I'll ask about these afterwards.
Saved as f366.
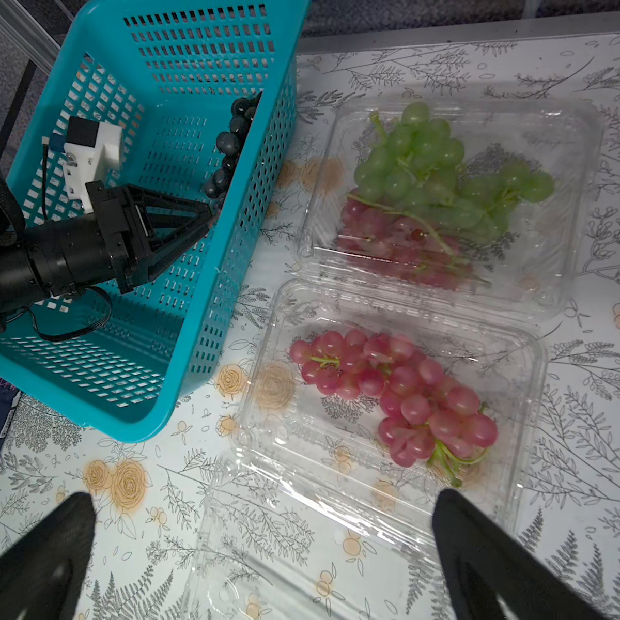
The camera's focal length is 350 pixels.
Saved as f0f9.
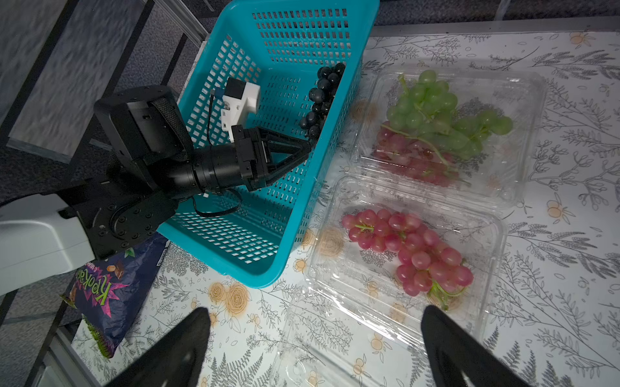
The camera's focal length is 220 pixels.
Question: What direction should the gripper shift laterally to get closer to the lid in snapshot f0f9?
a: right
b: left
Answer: a

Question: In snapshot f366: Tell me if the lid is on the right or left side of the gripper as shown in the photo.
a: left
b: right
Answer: b

